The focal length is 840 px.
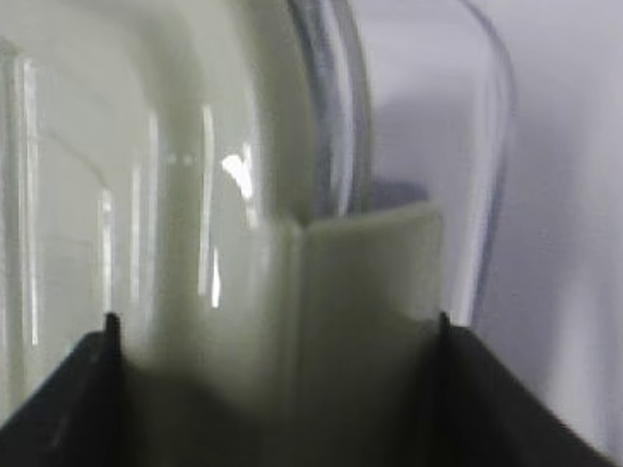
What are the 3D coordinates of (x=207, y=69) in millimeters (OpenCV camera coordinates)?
(-12, -19, 95)

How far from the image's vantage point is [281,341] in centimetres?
9.1

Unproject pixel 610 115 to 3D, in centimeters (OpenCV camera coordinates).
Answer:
(12.1, -4.8, 34.5)

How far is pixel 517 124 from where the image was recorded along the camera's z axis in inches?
15.23

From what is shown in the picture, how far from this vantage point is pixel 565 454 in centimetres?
8.5

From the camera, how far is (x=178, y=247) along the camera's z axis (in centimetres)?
9.9

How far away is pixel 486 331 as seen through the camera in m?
0.37

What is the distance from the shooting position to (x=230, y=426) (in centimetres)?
9.7

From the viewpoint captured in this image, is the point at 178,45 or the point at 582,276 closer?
the point at 178,45

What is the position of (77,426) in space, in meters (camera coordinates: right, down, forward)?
(-0.024, 0.020, 0.088)

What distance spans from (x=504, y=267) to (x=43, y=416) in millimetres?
303

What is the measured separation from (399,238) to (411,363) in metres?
0.02

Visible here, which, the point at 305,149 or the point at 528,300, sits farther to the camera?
the point at 528,300

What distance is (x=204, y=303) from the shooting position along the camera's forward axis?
3.81 inches

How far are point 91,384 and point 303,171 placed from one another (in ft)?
0.11

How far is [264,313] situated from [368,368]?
15 millimetres

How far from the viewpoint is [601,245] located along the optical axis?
0.33 m

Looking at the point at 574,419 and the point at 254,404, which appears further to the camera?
the point at 574,419

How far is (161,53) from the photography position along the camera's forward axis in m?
0.10

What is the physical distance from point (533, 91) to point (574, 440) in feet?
1.04
